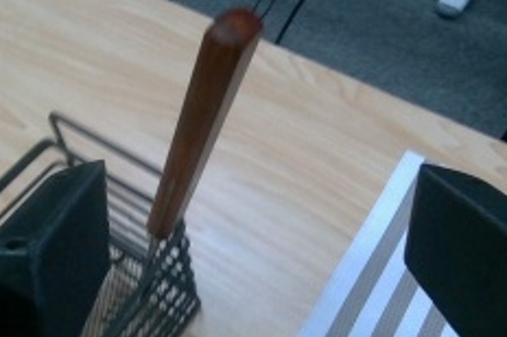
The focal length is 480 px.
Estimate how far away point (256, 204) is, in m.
0.338
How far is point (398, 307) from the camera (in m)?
0.292
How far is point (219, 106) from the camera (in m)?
0.123
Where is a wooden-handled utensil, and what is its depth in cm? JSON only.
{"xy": [202, 123], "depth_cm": 12.8}
